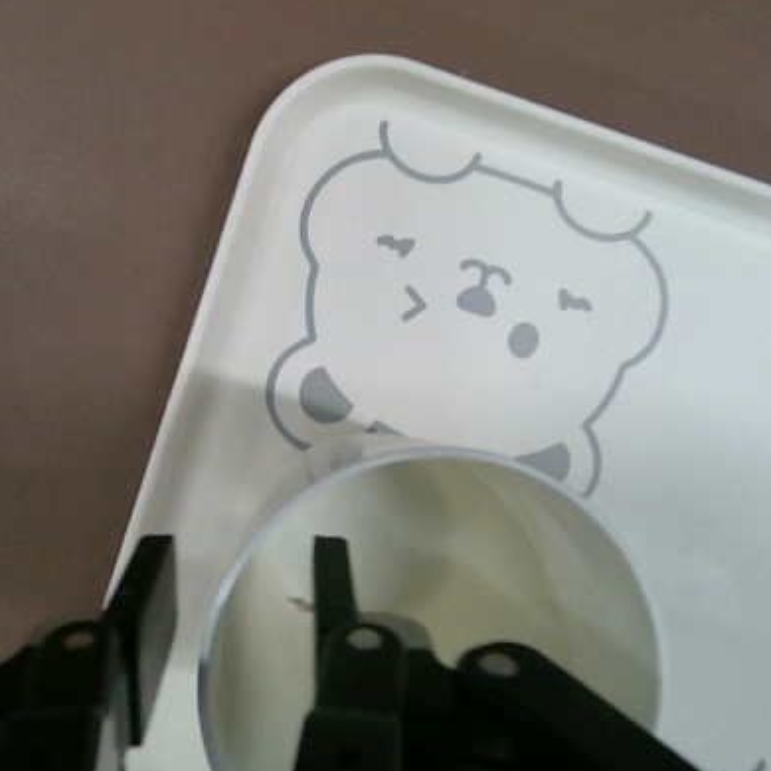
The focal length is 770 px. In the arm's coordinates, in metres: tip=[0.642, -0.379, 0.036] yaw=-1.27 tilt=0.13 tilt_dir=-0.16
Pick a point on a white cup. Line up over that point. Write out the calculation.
White cup: pixel (469, 546)
Going straight down, the gripper lands at: (240, 608)
Error right in the picture ~ 0.058 m
Error up in the picture ~ 0.004 m
Picture right, in the arm's axes = (cos(yaw), sin(yaw)) = (cos(-1.27), sin(-1.27)) = (0.296, -0.955)
Picture up, in the arm's axes = (-sin(yaw), cos(yaw)) = (0.955, 0.296)
Move = error right * picture right + error up * picture up = 0.058 * (0.296, -0.955) + 0.004 * (0.955, 0.296) = (0.021, -0.054) m
Goal = tip + move = (0.642, -0.379) + (0.021, -0.054) = (0.663, -0.433) m
Length of the move = sqrt(0.021**2 + (-0.054)**2) = 0.058 m
Lined up to begin with (within 0.02 m)? 0.058 >= 0.02, so no
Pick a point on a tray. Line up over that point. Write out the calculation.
Tray: pixel (455, 261)
Going straight down, the gripper lands at: (240, 608)
Error right in the picture ~ 0.058 m
Error up in the picture ~ 0.077 m
Picture right, in the arm's axes = (cos(yaw), sin(yaw)) = (cos(-1.27), sin(-1.27)) = (0.296, -0.955)
Picture up, in the arm's axes = (-sin(yaw), cos(yaw)) = (0.955, 0.296)
Move = error right * picture right + error up * picture up = 0.058 * (0.296, -0.955) + 0.077 * (0.955, 0.296) = (0.091, -0.033) m
Goal = tip + move = (0.642, -0.379) + (0.091, -0.033) = (0.733, -0.412) m
Length of the move = sqrt(0.091**2 + (-0.033)**2) = 0.097 m
Lined up to begin with (within 0.02 m)? 0.097 >= 0.02, so no
